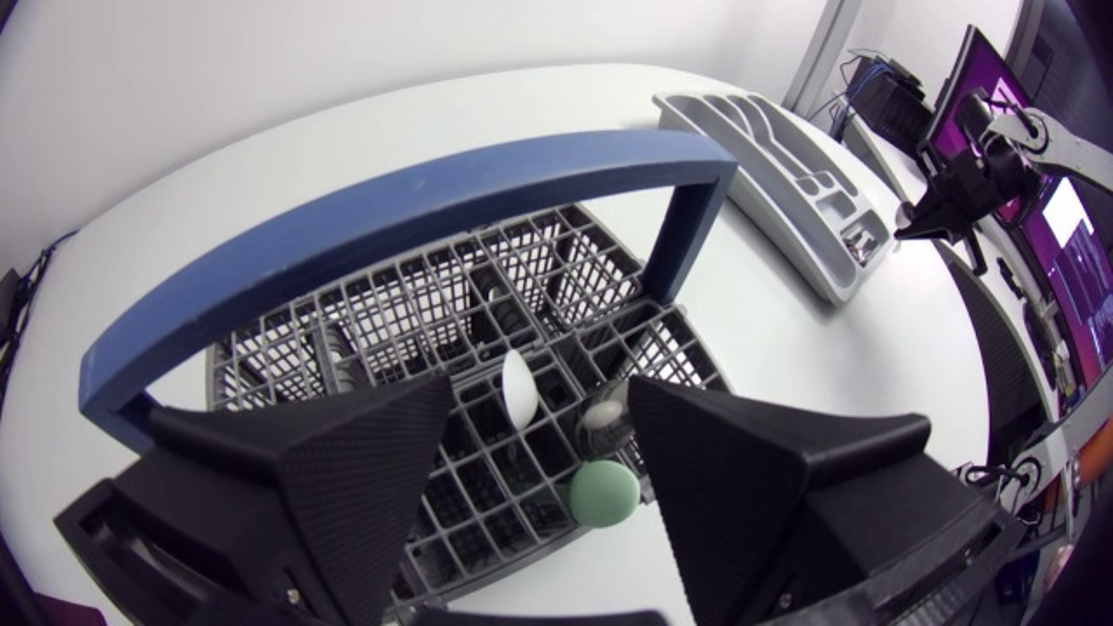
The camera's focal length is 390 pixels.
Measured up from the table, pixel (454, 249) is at 12.0 centimeters.
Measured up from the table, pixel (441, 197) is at 21.8 centimeters.
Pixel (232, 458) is 22.3 centimeters above the table.
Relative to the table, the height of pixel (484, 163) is 21.8 centimeters.
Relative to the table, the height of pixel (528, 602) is 0.0 centimeters.
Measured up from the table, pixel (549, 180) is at 21.7 centimeters.
